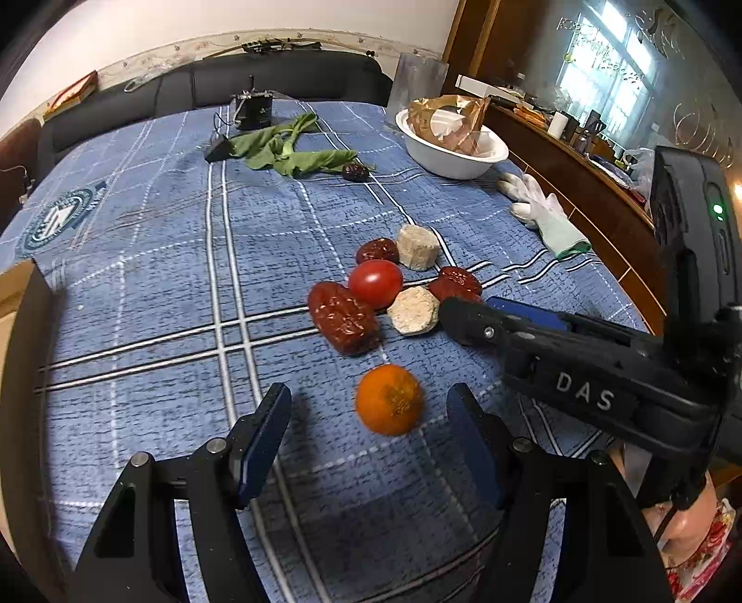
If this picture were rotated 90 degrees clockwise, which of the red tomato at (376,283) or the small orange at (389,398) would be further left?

The small orange.

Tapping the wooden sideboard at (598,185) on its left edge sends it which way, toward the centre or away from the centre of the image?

Away from the centre.

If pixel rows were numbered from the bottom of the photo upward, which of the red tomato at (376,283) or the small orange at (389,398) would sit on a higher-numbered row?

The red tomato.

